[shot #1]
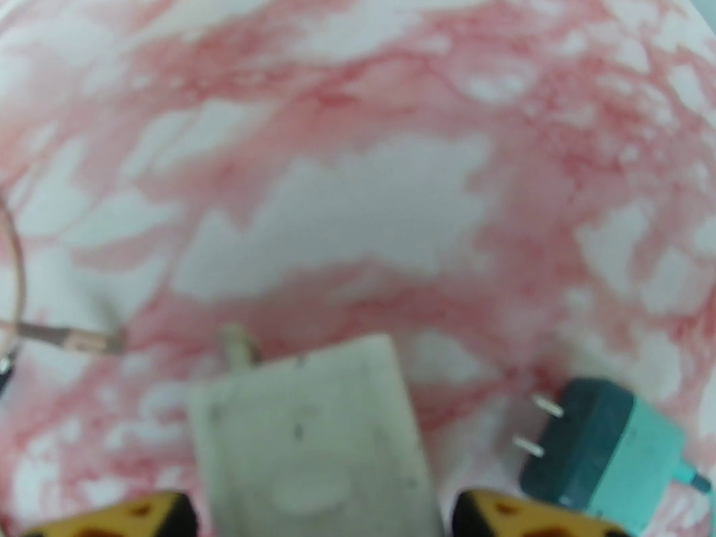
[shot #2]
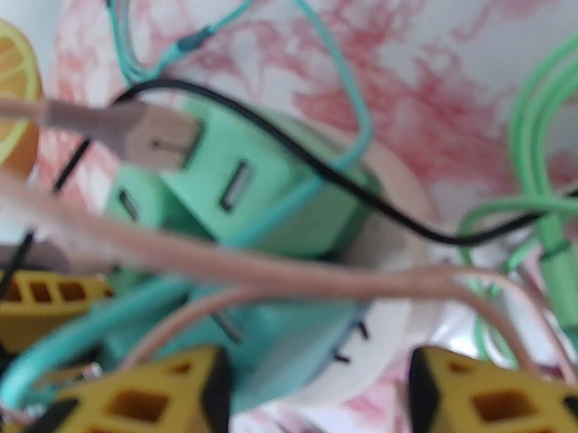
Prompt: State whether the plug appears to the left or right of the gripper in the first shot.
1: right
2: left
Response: 1

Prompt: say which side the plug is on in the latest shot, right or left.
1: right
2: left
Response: 2

